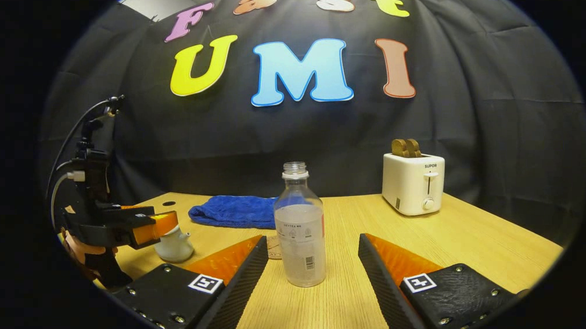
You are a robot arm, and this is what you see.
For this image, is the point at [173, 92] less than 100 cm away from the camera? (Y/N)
Y
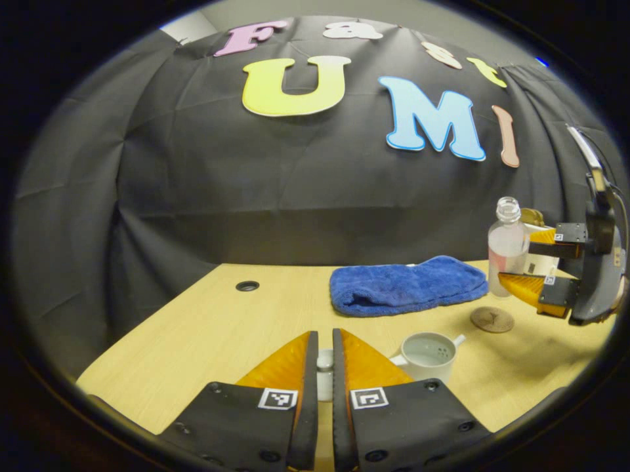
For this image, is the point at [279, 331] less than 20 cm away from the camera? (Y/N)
N
